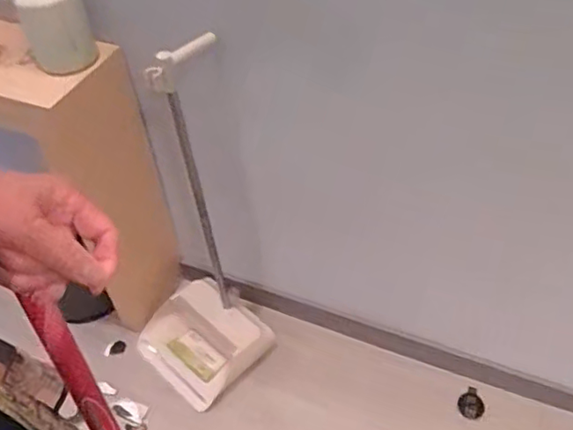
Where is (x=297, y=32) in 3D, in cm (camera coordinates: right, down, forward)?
(1.2, -20.9, 68.3)

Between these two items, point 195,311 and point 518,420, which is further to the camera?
point 195,311

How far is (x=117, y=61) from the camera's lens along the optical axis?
4.321 feet

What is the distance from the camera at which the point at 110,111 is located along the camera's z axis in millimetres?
1413

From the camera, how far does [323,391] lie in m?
1.363

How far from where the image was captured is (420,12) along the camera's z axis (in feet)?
1.753

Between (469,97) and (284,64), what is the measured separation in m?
0.246

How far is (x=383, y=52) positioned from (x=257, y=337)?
3.114ft

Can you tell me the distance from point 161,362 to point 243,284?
0.919 ft

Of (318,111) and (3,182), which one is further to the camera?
(318,111)

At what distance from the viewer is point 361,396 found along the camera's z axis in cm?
135.2

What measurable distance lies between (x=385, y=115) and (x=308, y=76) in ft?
0.360

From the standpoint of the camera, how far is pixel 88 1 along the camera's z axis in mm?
1020

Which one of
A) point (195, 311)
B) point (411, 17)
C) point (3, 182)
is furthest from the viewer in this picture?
point (195, 311)

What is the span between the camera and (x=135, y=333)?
57.99 inches

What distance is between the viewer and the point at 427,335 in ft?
4.448

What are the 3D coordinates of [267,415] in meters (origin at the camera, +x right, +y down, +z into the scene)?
(-0.044, 0.450, 1.342)

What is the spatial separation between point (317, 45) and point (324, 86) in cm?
7.4

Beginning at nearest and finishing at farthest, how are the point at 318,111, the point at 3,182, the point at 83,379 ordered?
the point at 3,182 < the point at 83,379 < the point at 318,111

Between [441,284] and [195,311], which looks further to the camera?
[195,311]

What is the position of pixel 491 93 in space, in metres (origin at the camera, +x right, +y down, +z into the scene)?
(0.210, -0.124, 0.612)

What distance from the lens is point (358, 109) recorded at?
74.5 centimetres

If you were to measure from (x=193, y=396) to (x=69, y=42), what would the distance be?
812 millimetres
